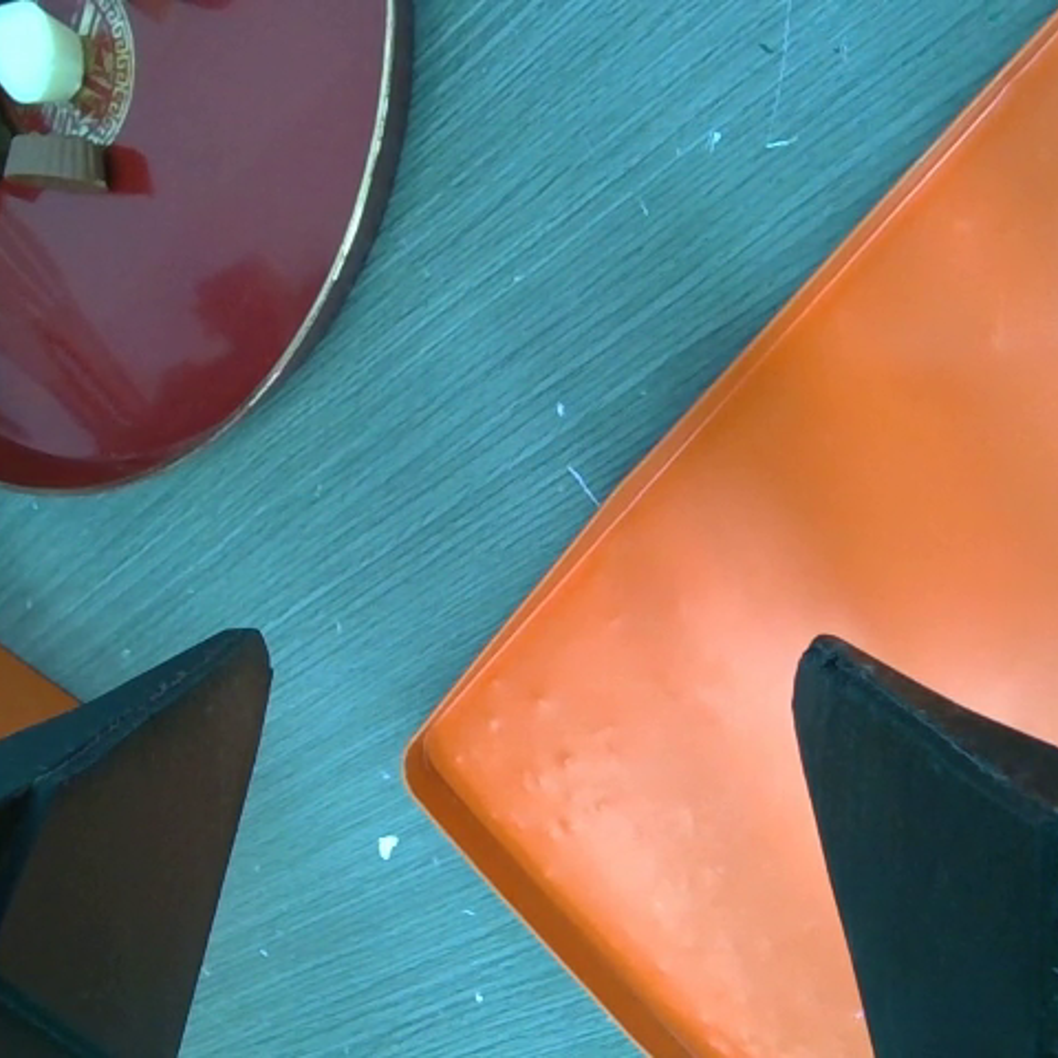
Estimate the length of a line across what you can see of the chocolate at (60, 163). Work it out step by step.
True span: about 3.0 cm
Opposite edges: (7, 163), (102, 163)
Span in pixels = 102 - 7 = 95 px
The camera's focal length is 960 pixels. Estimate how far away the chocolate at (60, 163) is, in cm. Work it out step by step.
Distance = focal length * true span / span in pixels = 960 * 3.0 / 95 = 30.3 cm
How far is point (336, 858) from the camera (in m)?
0.354
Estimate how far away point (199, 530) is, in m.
0.352
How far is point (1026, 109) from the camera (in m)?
0.231
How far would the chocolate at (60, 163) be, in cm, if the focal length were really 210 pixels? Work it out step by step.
Distance = focal length * true span / span in pixels = 210 * 3.0 / 95 = 6.6 cm
